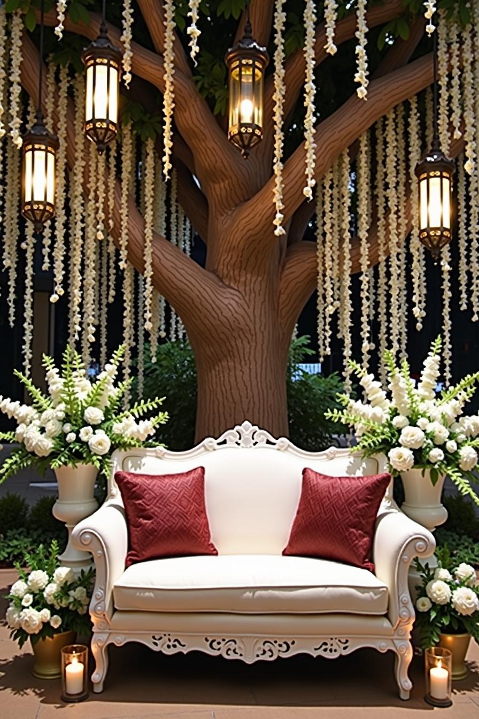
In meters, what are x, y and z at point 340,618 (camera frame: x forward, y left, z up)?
(2.29, -0.35, -0.91)

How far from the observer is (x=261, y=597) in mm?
2281

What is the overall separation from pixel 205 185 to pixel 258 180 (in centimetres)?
34

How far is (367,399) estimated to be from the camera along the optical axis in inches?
125

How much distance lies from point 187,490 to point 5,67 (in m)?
2.70

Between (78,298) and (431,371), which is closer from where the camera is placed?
(431,371)

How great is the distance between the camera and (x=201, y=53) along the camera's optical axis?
3.93 m

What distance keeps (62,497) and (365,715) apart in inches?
55.6

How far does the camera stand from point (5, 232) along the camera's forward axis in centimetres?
414

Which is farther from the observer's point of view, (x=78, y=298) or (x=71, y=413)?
(x=78, y=298)

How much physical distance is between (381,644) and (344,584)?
0.79ft

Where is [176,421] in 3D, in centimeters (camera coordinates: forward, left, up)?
(484, 47, -46)

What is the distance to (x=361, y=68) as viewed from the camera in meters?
3.09

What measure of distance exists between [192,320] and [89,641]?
1842 mm

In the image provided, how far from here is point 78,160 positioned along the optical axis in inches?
151

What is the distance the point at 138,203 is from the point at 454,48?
2.29 metres

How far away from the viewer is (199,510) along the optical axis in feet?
8.88

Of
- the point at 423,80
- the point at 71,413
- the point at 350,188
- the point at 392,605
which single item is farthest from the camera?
the point at 350,188

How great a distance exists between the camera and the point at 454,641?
242 cm

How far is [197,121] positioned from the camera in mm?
3793

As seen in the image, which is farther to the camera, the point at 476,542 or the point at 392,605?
the point at 476,542

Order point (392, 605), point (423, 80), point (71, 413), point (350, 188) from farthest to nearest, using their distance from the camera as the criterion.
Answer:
1. point (350, 188)
2. point (423, 80)
3. point (71, 413)
4. point (392, 605)

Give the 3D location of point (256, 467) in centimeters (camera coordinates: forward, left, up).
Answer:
(298, -8, -49)
